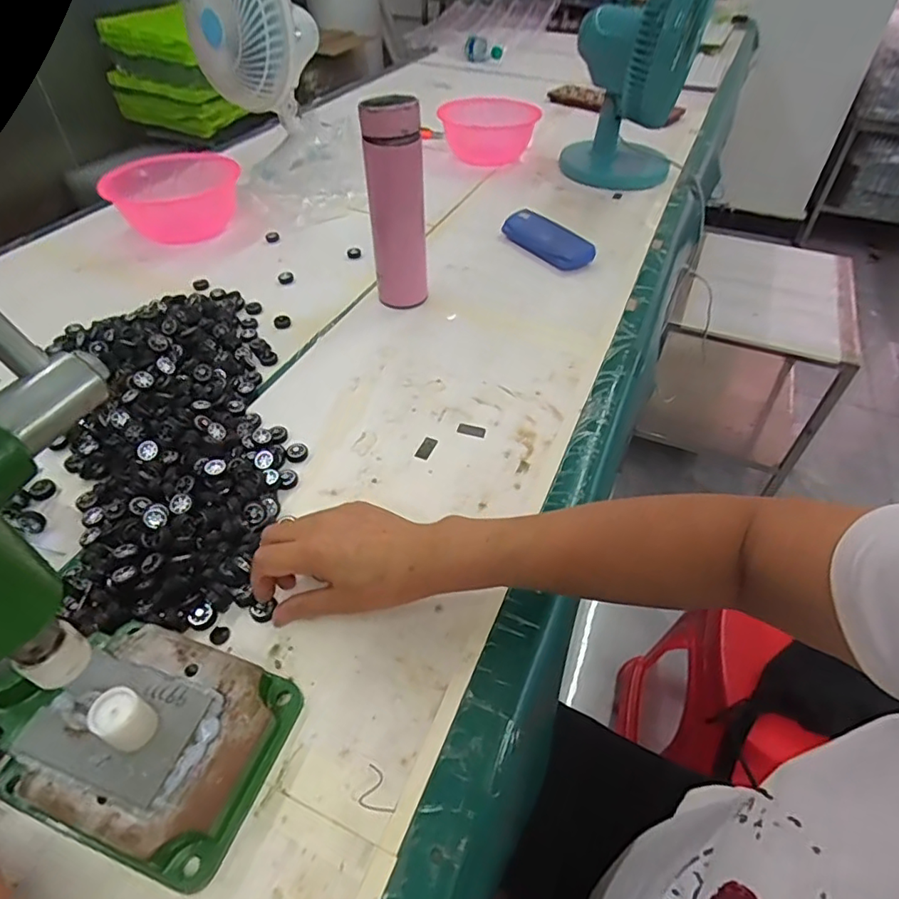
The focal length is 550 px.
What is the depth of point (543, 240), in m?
0.791
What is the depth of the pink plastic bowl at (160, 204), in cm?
85.6
